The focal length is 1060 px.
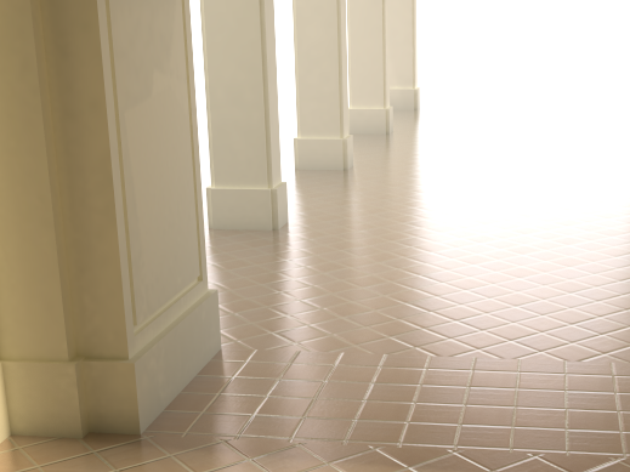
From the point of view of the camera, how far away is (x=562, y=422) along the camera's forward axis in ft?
19.2

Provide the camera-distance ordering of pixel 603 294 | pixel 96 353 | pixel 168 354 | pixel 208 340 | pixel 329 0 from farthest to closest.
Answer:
pixel 329 0, pixel 603 294, pixel 208 340, pixel 168 354, pixel 96 353

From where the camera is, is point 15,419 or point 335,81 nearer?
point 15,419

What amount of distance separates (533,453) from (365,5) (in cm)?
1344

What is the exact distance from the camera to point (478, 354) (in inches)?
277

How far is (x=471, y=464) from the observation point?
5369 mm

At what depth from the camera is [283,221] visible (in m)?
11.2

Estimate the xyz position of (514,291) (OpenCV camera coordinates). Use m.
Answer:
(1.61, 0.45, 8.51)

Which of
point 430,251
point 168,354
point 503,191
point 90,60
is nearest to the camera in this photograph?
point 90,60

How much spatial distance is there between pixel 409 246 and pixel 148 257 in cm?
438

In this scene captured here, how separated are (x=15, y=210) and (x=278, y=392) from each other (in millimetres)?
1876

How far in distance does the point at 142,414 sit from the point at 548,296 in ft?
12.2

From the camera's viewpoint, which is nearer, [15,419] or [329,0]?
[15,419]

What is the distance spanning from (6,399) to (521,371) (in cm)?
309

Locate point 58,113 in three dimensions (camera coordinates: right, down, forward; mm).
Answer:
(-1306, -621, 5666)

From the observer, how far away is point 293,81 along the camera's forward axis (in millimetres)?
29406

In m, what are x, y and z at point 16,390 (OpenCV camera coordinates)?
(-1.63, 0.85, 5.93)

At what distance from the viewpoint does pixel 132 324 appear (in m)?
5.95

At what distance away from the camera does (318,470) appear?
5380mm

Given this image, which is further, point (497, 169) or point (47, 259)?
point (497, 169)

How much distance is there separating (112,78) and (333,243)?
193 inches

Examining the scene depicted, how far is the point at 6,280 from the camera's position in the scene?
5832 millimetres

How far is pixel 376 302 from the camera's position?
27.3 feet
